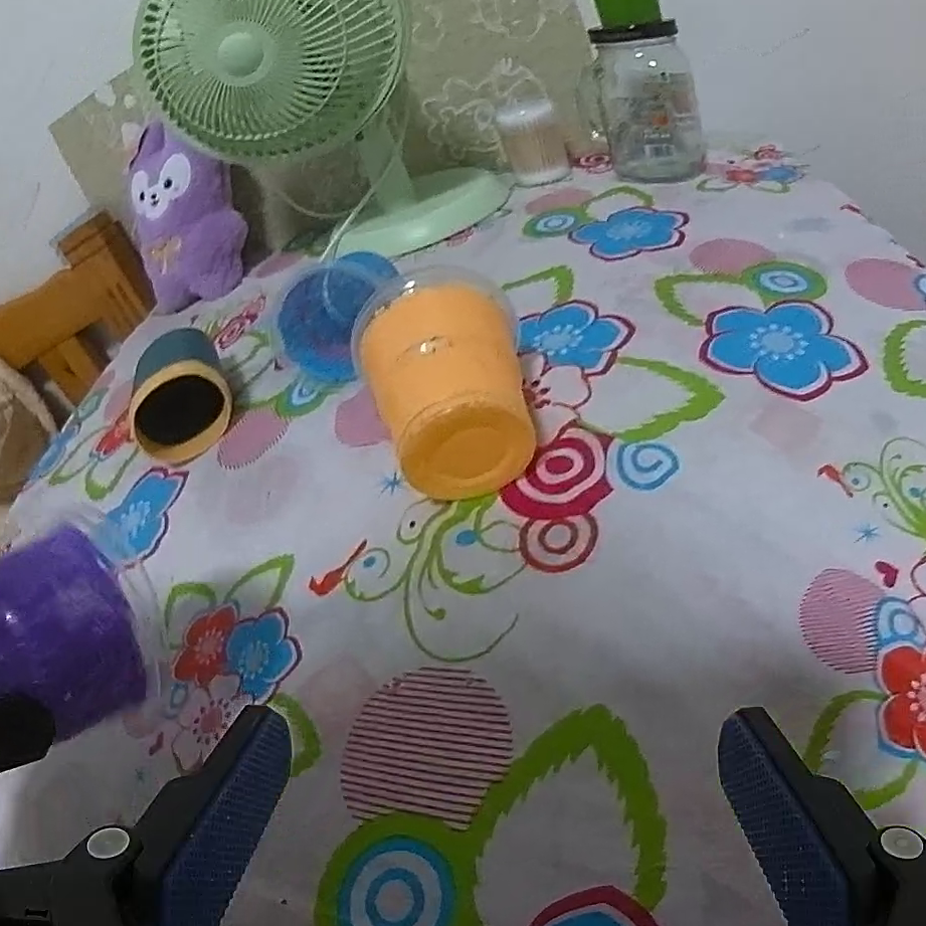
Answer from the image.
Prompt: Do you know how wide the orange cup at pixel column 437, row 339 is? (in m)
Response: 0.059 m

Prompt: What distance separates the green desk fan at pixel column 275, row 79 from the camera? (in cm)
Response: 31.3 cm

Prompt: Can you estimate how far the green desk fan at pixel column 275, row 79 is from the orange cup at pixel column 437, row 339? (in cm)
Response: 28.6 cm

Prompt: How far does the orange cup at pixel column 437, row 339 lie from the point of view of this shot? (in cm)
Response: 22.8 cm

